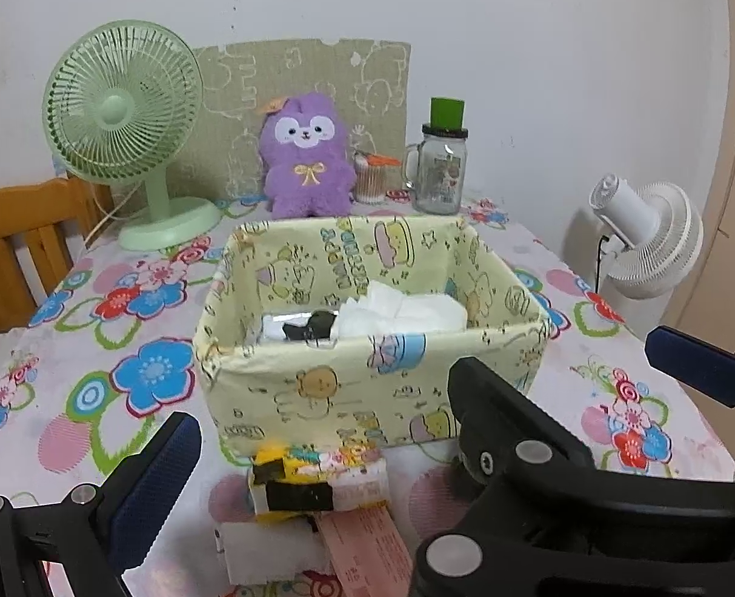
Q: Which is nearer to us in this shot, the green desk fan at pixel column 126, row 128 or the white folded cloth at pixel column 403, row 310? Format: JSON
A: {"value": "white folded cloth"}
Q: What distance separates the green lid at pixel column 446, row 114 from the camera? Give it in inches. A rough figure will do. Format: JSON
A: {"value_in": 20}
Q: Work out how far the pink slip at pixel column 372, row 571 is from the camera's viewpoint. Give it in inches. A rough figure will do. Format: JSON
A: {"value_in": 6}
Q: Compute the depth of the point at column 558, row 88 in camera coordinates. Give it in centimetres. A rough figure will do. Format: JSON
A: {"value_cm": 62}
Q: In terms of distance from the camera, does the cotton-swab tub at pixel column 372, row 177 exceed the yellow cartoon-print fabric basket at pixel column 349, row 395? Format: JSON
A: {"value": true}
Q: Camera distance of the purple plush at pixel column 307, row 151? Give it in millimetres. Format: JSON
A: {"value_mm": 509}
